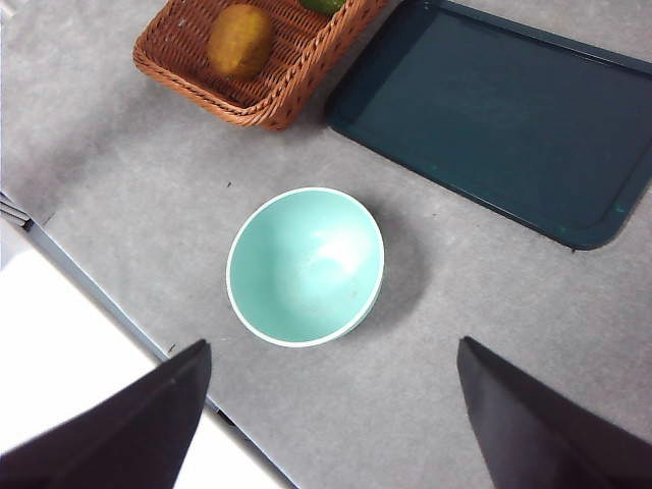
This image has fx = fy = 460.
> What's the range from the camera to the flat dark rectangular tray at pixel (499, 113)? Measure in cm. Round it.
38 centimetres.
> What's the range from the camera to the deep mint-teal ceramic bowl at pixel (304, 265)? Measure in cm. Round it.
38 centimetres.
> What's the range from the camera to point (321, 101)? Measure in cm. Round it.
45 centimetres.
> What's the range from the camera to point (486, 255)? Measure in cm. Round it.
35 centimetres.
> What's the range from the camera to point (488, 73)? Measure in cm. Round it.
40 centimetres.
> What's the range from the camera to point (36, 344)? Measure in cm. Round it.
44 centimetres.
